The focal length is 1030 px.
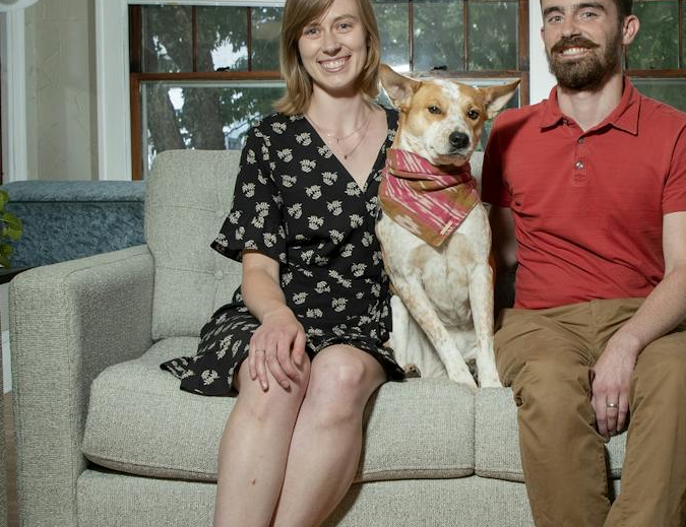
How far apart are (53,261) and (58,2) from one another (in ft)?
5.34

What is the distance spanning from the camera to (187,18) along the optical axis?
193 inches

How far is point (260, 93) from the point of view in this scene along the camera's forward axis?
4.88m

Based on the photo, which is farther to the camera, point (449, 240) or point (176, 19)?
point (176, 19)

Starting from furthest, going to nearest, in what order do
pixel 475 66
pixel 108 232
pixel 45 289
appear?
pixel 475 66, pixel 108 232, pixel 45 289

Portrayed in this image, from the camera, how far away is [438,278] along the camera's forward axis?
5.86ft

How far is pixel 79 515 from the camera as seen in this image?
1.72 meters

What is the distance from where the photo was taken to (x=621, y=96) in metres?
1.86

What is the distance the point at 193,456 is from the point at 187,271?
0.60 metres

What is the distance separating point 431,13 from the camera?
476 centimetres

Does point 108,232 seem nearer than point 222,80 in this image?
Yes

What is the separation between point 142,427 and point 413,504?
0.45 metres

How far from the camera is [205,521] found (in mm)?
1678

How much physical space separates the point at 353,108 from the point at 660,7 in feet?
10.6

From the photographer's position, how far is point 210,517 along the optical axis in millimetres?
1673

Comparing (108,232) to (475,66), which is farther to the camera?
(475,66)

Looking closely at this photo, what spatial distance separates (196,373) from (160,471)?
16cm

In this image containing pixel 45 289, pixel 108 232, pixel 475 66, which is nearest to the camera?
pixel 45 289

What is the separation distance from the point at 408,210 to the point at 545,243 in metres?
0.29

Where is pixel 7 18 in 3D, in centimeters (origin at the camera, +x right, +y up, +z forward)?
(-143, 105, 456)

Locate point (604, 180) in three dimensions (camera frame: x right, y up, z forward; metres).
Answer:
(0.46, 0.15, 1.80)

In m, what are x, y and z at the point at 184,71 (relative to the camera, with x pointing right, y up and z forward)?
(-0.73, 0.90, 4.89)

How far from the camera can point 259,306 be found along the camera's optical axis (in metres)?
1.77
